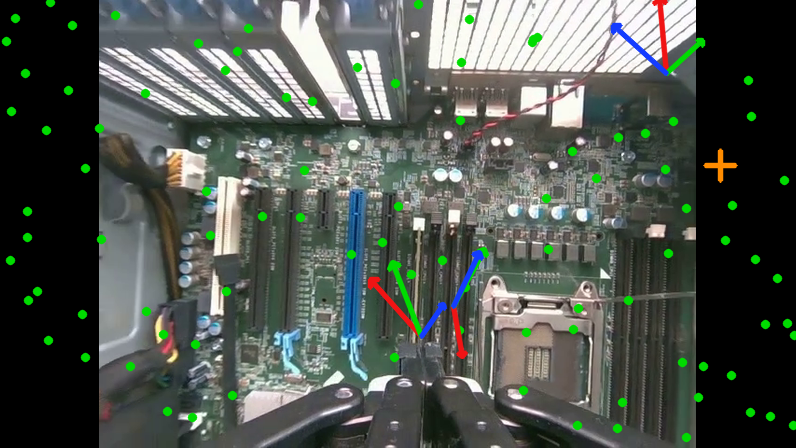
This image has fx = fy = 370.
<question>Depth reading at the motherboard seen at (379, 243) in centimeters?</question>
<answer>23.3</answer>
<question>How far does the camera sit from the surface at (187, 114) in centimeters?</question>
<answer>22.7</answer>
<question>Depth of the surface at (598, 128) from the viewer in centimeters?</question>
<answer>22.7</answer>
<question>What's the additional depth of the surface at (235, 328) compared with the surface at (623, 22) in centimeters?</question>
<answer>8.3</answer>
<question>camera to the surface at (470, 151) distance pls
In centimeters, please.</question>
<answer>22.0</answer>
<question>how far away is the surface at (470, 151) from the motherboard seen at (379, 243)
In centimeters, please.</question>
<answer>7.9</answer>
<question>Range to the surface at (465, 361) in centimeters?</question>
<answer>22.3</answer>
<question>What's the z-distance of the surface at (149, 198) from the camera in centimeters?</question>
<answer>21.4</answer>
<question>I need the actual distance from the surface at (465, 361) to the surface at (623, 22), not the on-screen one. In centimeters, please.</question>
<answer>18.8</answer>
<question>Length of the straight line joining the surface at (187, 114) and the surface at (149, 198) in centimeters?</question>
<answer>5.7</answer>
